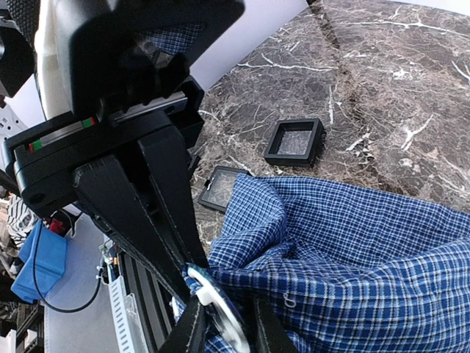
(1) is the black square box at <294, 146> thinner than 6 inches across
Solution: yes
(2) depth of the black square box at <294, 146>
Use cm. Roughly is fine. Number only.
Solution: 34
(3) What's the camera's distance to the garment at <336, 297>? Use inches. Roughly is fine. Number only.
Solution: 4
